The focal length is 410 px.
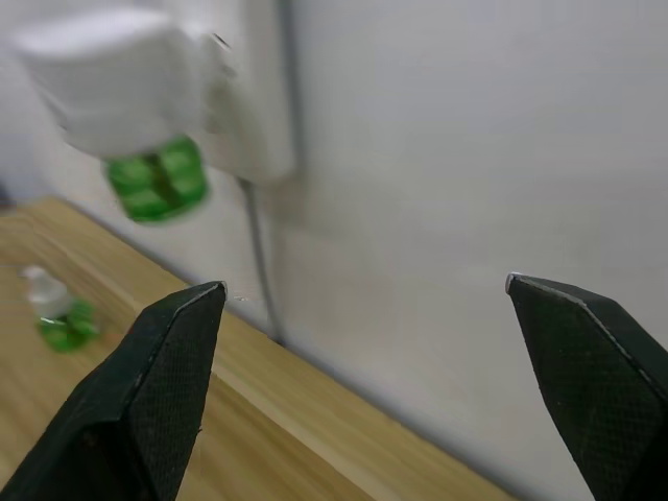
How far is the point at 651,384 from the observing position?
0.06 meters

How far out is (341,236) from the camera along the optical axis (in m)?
0.24

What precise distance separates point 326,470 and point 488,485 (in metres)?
0.10

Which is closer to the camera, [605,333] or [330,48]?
[605,333]

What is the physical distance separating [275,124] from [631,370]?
0.17 m

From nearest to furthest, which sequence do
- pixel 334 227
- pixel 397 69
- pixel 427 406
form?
pixel 397 69, pixel 334 227, pixel 427 406

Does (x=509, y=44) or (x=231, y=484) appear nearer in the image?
(x=509, y=44)

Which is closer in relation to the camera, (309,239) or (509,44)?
(509,44)

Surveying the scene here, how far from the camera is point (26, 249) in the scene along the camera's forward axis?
0.47 metres

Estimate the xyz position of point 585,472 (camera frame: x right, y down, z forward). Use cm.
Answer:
(4.4, 3.9, 7.1)

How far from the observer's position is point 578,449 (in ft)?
0.24

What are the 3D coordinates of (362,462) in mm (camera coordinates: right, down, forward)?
(19, 138, 266)

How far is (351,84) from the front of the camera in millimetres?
182

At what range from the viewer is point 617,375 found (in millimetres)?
65

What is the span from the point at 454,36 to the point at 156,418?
0.15 metres

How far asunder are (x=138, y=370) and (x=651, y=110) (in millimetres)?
153

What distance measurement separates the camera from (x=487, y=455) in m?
0.27

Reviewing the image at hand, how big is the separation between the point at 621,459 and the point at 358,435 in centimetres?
23.9

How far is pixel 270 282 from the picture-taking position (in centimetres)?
32.9

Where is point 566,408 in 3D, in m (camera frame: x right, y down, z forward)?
(0.044, 0.030, 0.077)

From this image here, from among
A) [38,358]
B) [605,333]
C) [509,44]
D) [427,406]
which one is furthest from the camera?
[38,358]

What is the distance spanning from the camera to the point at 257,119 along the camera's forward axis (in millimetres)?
191

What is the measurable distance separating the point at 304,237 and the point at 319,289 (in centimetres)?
4.5
